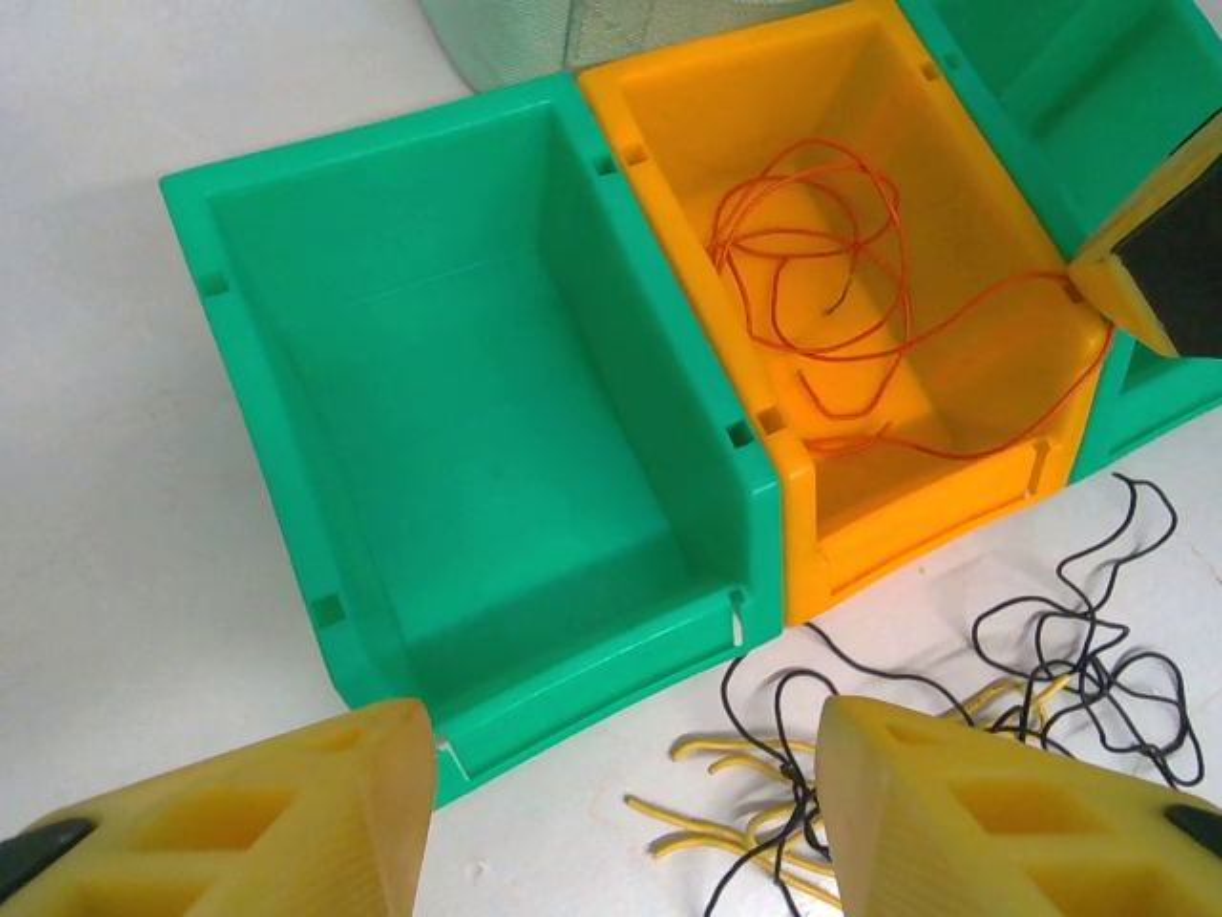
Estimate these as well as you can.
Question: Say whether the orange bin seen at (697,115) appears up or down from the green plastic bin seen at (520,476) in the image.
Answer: up

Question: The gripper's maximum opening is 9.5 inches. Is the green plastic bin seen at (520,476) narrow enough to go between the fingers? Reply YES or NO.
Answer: YES

